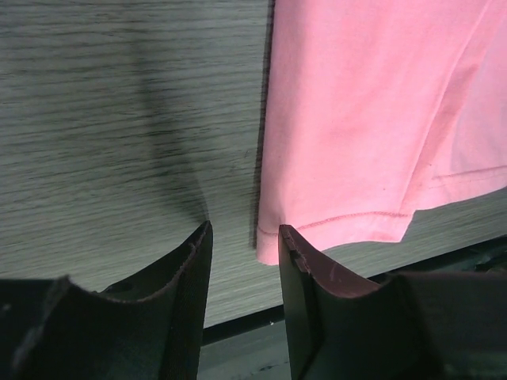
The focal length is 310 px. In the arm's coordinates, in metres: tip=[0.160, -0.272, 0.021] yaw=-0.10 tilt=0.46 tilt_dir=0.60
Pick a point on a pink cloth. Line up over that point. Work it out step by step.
Pink cloth: pixel (364, 119)
Where the gripper would land: (240, 217)
Offset right in the picture ≈ 0.061 m
Offset up in the picture ≈ 0.046 m
Picture right, in the arm's axes = (cos(yaw), sin(yaw)) = (cos(-0.10), sin(-0.10)) = (0.995, -0.100)
Picture up, in the arm's axes = (-sin(yaw), cos(yaw)) = (0.100, 0.995)
Move = offset right · picture right + offset up · picture up = 0.061 · (0.995, -0.100) + 0.046 · (0.100, 0.995) = (0.065, 0.040) m
New position = tip + move = (0.160, -0.272) + (0.065, 0.040) = (0.225, -0.232) m
Distance to move = √(0.065² + 0.040²) = 0.076 m
Lined up before moving (within 0.02 m)? 0.076 ≥ 0.02, so no
